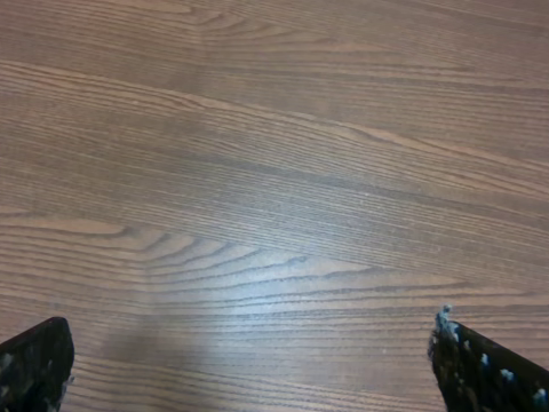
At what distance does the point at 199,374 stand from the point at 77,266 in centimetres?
15.2

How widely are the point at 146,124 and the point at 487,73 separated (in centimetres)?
44.3

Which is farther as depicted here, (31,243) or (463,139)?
(463,139)

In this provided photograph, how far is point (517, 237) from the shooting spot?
1.430ft

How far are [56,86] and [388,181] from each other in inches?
14.98

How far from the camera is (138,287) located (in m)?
0.344

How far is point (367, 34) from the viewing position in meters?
0.488

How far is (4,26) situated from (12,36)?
0.051 ft

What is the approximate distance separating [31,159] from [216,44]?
24.3 cm

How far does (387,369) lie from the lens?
365 millimetres

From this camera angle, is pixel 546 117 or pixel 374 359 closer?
pixel 374 359

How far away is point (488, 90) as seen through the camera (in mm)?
495

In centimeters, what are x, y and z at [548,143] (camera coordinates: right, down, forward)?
(34.7, -7.9, 48.6)

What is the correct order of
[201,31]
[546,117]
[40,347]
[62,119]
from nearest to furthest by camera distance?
1. [40,347]
2. [62,119]
3. [201,31]
4. [546,117]

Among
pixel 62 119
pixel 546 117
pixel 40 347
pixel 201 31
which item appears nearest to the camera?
pixel 40 347

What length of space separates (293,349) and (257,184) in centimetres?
16.9

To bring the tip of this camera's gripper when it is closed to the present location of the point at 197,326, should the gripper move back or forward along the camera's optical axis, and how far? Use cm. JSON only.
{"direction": "forward", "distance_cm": 24.9}

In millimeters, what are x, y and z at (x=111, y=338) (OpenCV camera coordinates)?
(-147, 119, 327)

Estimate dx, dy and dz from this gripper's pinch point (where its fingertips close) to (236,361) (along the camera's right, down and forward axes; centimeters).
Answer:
(-3.0, 10.9, 24.6)

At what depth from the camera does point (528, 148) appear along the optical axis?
478mm

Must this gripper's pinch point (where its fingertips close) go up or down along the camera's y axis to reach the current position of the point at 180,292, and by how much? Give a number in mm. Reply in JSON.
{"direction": "down", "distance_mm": 48}

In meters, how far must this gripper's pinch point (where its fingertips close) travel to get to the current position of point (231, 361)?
0.271

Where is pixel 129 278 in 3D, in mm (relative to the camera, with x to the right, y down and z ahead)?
(-137, 69, 345)

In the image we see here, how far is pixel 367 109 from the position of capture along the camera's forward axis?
0.452m

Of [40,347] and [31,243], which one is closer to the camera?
[40,347]

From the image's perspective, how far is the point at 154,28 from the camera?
0.434 metres

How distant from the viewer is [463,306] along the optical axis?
39.9 centimetres
